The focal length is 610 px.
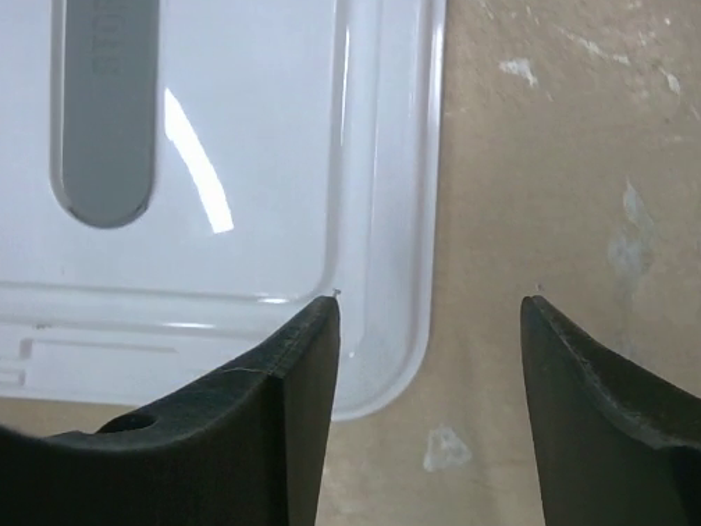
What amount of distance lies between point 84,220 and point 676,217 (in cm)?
19.9

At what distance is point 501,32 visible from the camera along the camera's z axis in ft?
0.65

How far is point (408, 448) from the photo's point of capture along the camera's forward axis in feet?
0.70

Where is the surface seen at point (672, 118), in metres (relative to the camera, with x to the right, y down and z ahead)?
(0.107, -0.048, 0.187)

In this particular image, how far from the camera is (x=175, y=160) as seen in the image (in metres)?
0.21

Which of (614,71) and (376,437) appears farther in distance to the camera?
(376,437)

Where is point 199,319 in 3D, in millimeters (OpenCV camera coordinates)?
(-50, 19, 212)

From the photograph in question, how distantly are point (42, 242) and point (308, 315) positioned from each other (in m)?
0.13

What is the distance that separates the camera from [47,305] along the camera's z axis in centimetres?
22.1

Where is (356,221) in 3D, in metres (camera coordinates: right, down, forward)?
(0.003, -0.013, 0.199)

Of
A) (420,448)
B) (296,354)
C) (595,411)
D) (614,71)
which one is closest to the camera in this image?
(595,411)

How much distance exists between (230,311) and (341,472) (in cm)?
7.0

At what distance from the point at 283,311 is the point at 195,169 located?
0.06m

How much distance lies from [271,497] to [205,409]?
0.059ft

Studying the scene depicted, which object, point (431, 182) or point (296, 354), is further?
point (431, 182)

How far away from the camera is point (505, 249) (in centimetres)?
20.2

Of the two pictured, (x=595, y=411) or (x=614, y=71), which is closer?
(x=595, y=411)

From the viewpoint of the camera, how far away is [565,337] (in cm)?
10.6

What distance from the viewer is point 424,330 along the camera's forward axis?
0.664ft

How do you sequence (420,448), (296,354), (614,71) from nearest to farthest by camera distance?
(296,354), (614,71), (420,448)

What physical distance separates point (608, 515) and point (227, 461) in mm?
46

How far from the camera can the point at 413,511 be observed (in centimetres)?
21.5

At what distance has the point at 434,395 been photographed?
8.28 inches
